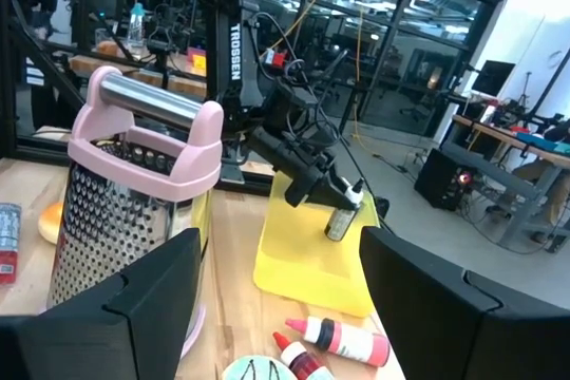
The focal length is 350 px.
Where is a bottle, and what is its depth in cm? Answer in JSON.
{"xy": [347, 341], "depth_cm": 38.7}
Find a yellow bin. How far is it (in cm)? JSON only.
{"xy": [301, 274], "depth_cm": 43.5}
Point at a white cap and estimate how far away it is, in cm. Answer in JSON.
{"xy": [296, 348], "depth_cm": 35.9}
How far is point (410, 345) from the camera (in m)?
0.080
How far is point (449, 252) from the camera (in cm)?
261.5
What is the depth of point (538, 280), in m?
2.553
